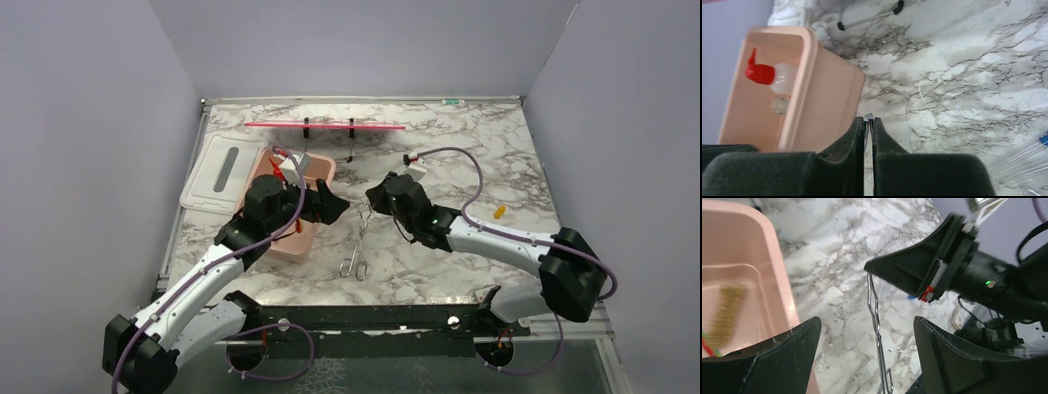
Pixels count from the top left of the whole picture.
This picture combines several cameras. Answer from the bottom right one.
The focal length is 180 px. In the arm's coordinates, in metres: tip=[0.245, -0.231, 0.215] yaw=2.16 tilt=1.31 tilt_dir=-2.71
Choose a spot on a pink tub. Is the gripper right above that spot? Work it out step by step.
Pink tub: at (781, 267)
Where the gripper would land: (812, 347)
Gap right in the image: about -0.072 m
Gap up in the image: about 0.059 m
Image right, in the arm's axes = (cos(yaw), sin(yaw)) = (cos(2.16), sin(2.16)) = (-0.556, 0.831)
Image up, in the arm's axes = (-sin(yaw), cos(yaw)) = (-0.831, -0.556)
Move = gap right * image right + gap up * image up = -0.072 * (-0.556, 0.831) + 0.059 * (-0.831, -0.556) = (-0.009, -0.093) m
Goal = tip + move = (0.245, -0.231) + (-0.009, -0.093) = (0.236, -0.324) m
Distance to move = sqrt((-0.009)^2 + (-0.093)^2) = 0.093 m
Lined up (within 0.02 m)? 0.093 >= 0.02, so no
